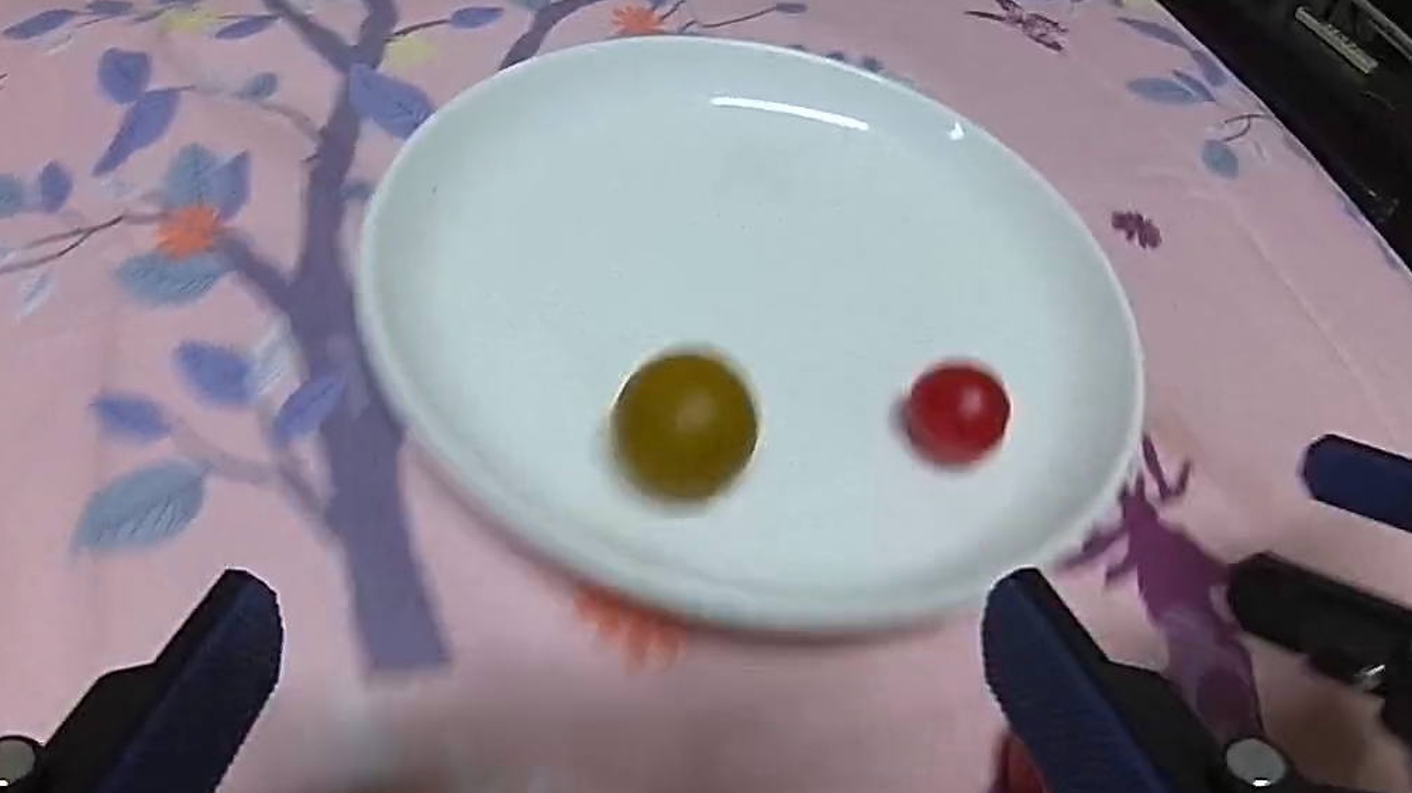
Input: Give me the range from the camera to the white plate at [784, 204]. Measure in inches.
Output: The white plate at [784, 204] sits about 12.7 inches away.
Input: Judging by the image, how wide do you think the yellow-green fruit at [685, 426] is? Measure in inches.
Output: 1.5 inches, roughly.
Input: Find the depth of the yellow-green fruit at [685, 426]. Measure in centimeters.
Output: Its depth is about 21.5 centimeters.
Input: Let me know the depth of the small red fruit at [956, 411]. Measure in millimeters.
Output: About 238 millimeters from the camera.
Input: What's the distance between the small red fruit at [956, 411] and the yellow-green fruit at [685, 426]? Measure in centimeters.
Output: 8.3 centimeters
